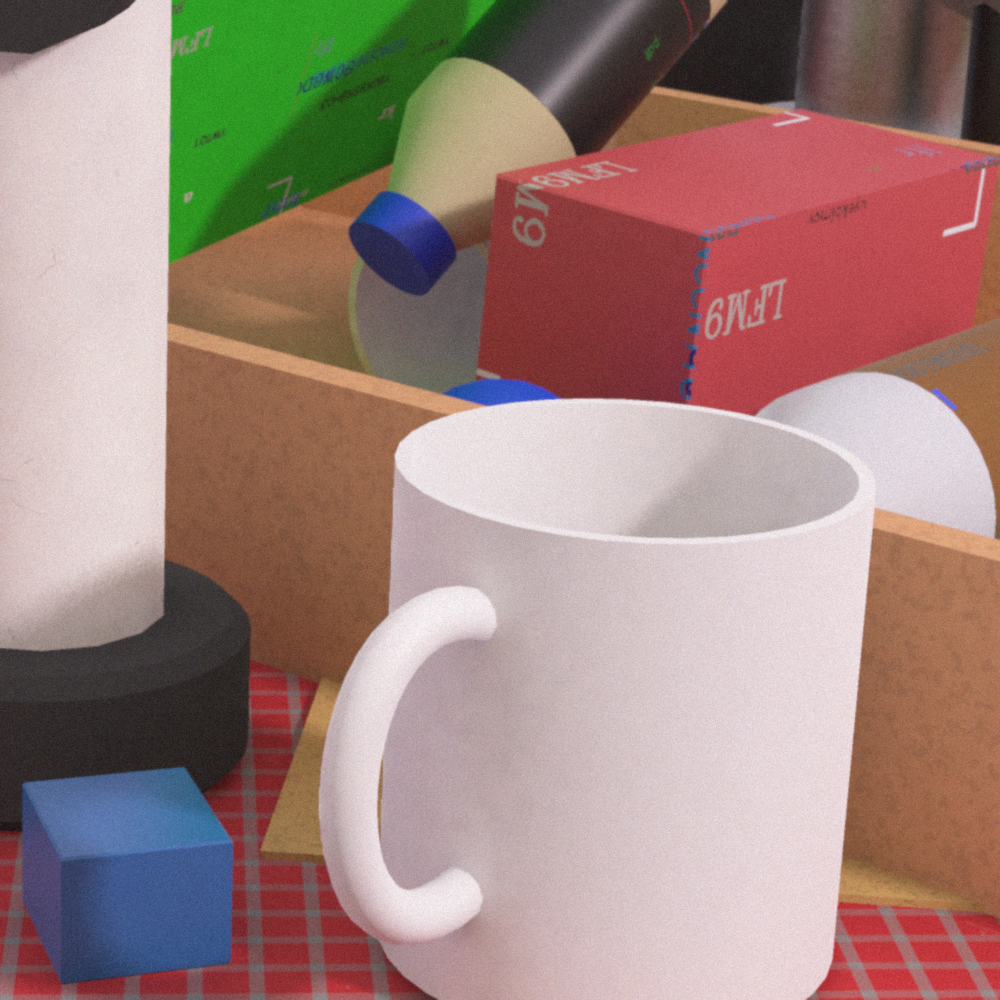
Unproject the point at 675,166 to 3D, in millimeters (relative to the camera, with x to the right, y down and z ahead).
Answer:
(50, -94, 812)

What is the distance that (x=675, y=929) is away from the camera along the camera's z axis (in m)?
0.518

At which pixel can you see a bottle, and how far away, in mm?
(513, 118), 831 mm

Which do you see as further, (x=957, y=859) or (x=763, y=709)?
(x=957, y=859)

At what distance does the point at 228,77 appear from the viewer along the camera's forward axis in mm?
864

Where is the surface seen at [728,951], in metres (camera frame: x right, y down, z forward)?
(0.042, 0.082, 0.524)

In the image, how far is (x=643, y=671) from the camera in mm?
501

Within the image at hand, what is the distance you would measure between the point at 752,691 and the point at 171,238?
0.432 meters

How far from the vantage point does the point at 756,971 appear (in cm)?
52.9

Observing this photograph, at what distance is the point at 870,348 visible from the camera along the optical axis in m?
0.832

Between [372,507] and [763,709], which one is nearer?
[763,709]

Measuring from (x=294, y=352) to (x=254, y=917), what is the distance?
0.418 metres

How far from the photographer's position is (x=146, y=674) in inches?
23.60

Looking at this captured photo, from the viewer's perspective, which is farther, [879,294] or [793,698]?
[879,294]

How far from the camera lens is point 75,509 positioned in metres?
0.598

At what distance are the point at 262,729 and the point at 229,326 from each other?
353 millimetres

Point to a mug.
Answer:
(606, 706)

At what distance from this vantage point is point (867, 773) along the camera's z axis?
0.597 meters

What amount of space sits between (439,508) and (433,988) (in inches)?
3.68
